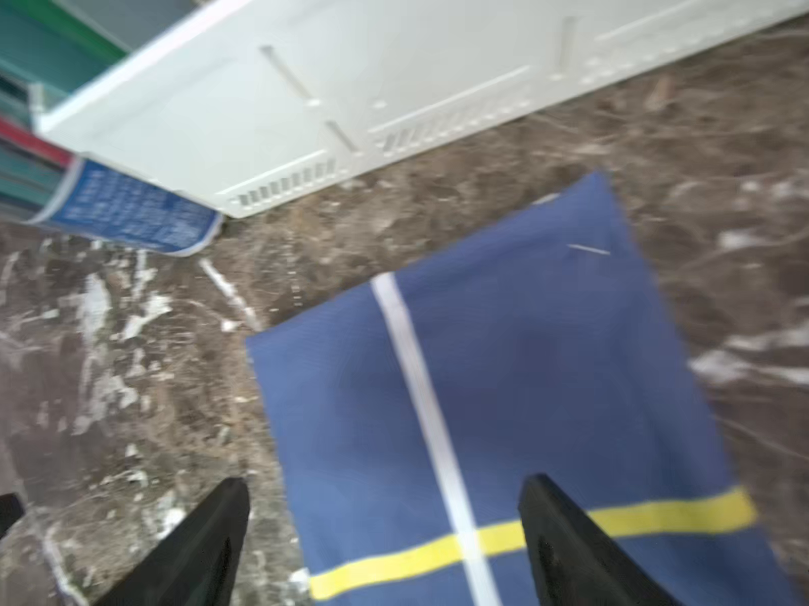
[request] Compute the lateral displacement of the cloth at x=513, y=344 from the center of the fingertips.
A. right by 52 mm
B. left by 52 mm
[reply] A.
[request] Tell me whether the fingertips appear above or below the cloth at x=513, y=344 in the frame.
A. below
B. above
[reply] A.
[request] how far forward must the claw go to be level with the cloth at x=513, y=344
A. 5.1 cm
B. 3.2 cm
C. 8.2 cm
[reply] A.
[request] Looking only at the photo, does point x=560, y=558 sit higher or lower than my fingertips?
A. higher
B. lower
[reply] B.
